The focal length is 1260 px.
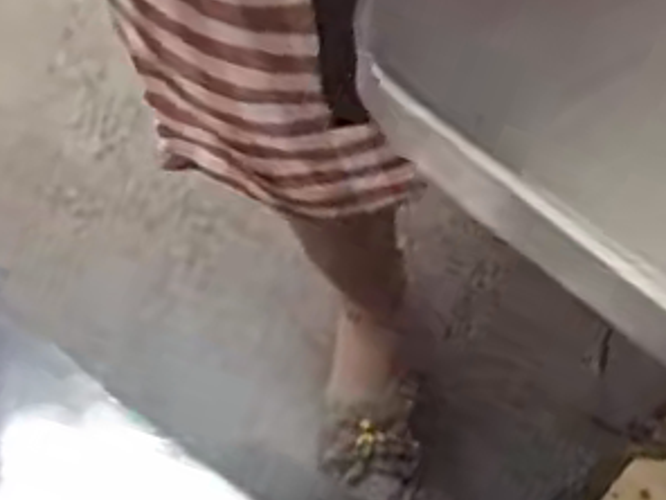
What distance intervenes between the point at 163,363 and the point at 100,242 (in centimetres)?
15.4

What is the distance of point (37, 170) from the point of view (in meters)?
1.334

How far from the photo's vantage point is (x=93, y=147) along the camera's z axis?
1.348 metres

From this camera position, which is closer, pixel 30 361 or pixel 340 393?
pixel 30 361

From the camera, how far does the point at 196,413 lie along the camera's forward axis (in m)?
1.225

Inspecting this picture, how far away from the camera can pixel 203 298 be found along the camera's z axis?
4.202 ft

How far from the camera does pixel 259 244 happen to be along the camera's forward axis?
50.92 inches

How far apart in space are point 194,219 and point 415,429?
32.9 cm

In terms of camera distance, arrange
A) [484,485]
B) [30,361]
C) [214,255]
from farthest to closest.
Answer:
[214,255]
[484,485]
[30,361]

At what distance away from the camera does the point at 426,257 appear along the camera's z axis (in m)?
1.202

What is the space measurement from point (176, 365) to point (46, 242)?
19.7 centimetres

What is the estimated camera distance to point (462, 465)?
117.1cm

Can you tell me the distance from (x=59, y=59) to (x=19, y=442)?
0.890 metres

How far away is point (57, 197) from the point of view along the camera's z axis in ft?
4.363

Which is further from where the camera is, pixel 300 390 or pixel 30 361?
pixel 300 390

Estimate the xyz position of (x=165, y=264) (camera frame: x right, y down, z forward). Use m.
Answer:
(-0.173, 0.015, 1.303)

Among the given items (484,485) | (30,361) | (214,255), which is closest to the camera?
(30,361)

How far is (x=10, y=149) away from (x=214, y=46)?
0.831 meters

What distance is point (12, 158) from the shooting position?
1332 millimetres

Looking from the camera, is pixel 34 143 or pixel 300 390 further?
pixel 34 143

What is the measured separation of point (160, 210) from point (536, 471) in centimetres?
46.9

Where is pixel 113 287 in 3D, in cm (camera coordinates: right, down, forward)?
(-22.5, 3.8, 129.6)

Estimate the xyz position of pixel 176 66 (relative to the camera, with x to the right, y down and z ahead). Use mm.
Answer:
(-76, -88, 614)
